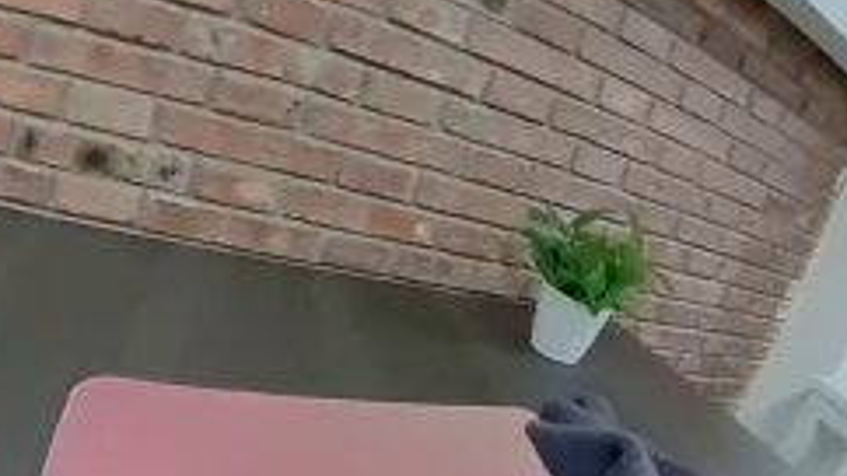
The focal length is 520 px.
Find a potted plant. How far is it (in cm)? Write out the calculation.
Pixel: (589, 257)
Edges: (544, 285), (642, 285)
Size in pixels = 642 - 544 = 98 px
Actual size ≈ 13.3 cm
Depth = focal length * actual size / size in pixels = 520 * 13.3 / 98 = 70.6 cm
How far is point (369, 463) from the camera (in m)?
0.397
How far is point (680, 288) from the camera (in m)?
1.059
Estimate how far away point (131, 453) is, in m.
0.312
